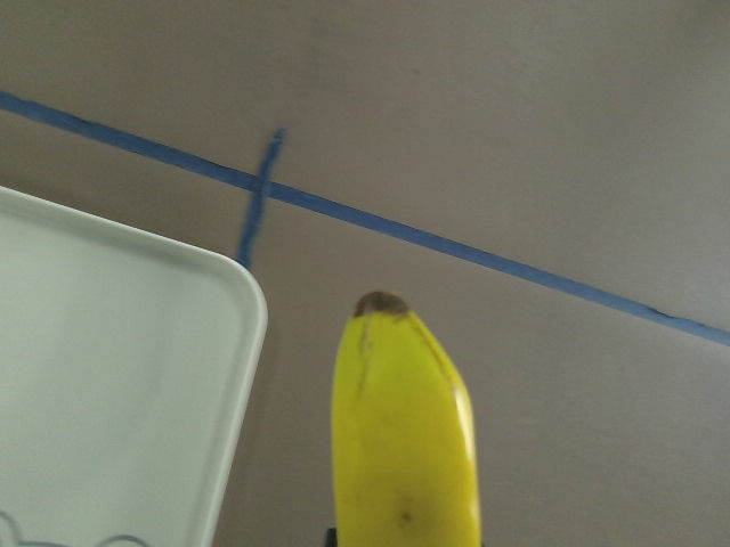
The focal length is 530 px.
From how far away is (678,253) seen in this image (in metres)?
0.398

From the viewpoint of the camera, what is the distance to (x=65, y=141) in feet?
0.968

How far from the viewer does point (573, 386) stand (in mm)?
362

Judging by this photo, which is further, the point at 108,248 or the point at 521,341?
the point at 521,341

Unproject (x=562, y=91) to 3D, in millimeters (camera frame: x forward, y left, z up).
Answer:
(387, -144, 135)

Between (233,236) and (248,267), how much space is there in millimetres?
20

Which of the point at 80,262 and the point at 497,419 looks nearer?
the point at 80,262

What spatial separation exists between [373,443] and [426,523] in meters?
0.021

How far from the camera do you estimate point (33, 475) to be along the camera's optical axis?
0.270 metres

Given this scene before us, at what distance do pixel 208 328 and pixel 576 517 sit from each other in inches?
10.57

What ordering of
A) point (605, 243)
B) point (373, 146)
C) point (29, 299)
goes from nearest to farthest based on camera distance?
point (29, 299)
point (373, 146)
point (605, 243)

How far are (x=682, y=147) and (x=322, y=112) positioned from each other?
0.284 meters

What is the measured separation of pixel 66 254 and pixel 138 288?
4.1cm

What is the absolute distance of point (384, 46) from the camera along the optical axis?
0.353m

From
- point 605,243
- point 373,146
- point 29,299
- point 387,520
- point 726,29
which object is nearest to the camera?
point 387,520

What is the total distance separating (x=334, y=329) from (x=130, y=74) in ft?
0.628

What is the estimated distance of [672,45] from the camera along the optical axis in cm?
42.1

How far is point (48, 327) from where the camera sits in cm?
28.1

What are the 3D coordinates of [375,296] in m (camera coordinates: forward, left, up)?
(0.154, -0.003, -0.006)

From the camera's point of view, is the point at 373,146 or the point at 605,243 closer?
the point at 373,146

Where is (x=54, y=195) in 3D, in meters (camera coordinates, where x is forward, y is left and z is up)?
(0.291, 0.171, 0.045)

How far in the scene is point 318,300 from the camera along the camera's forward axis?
0.322 metres

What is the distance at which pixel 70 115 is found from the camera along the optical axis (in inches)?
11.69
